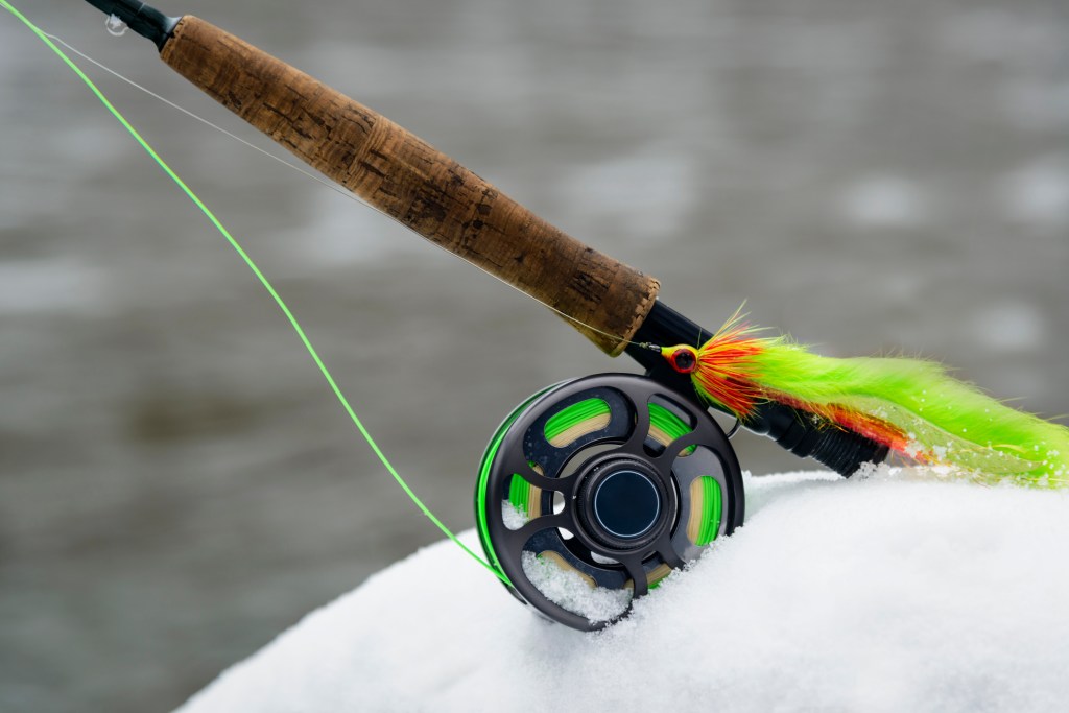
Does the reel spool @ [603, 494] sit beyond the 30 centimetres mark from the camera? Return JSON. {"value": true}
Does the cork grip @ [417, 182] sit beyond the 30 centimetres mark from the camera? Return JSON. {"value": true}
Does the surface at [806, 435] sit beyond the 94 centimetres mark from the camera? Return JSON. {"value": false}
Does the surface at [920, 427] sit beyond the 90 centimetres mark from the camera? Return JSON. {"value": false}
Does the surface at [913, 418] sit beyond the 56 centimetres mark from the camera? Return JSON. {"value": false}
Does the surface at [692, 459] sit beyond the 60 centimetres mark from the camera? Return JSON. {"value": false}
